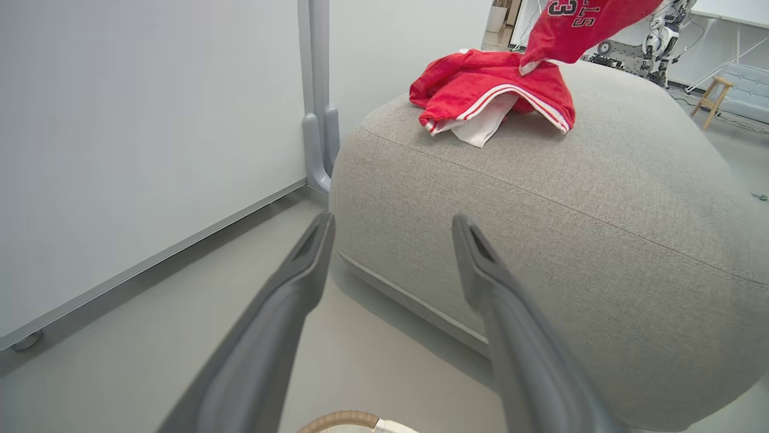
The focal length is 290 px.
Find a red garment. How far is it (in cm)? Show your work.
Pixel: (473, 76)
Endpoints: (413, 103), (566, 86)
Apparent span = √((566 − 413)² + (103 − 86)²) = 154 px
True span ≈ 18.8 cm
Depth = focal length × true span / apparent span = 290 × 18.8 / 154 = 35.4 cm
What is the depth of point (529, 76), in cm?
34.1
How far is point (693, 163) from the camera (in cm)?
33.8
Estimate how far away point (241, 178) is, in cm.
58.1
